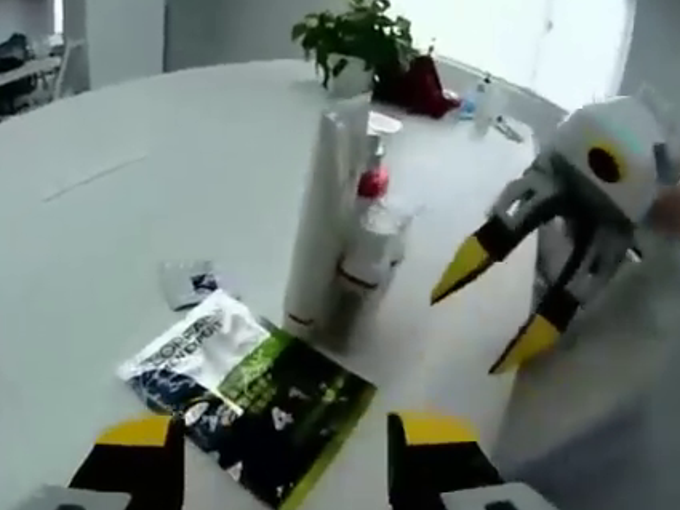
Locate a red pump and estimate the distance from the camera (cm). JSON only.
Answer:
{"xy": [373, 181], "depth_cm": 22.3}

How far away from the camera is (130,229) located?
0.32 meters

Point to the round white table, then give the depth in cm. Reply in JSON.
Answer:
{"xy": [53, 199], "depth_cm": 33.1}

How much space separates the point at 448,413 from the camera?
0.798ft

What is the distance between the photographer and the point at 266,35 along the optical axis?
2.40m

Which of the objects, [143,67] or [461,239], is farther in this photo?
[143,67]

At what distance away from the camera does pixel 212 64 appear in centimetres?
274.2

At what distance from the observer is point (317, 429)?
8.31 inches

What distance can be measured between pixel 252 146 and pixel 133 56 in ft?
8.39

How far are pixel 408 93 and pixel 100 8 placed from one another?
7.878ft

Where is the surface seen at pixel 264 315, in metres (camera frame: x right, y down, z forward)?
(-0.063, 0.051, 0.278)

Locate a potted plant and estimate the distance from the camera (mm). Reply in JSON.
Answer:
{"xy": [359, 35], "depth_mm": 791}

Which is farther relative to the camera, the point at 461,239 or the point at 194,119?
the point at 194,119

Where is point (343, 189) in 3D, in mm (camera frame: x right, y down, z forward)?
(2, -36, 185)

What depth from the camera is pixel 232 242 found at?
342mm

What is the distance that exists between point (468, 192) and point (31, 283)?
648mm

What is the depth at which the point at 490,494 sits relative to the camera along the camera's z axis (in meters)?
0.06

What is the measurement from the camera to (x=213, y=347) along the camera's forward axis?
24.1 cm

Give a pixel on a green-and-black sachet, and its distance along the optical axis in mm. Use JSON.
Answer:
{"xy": [288, 414], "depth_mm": 214}

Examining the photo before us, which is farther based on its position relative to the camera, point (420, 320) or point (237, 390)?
point (420, 320)

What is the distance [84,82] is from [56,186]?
8.040 feet

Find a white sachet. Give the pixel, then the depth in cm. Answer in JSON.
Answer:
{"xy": [183, 352], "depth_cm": 23.0}

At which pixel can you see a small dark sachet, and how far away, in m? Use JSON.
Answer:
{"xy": [188, 283], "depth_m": 0.284}
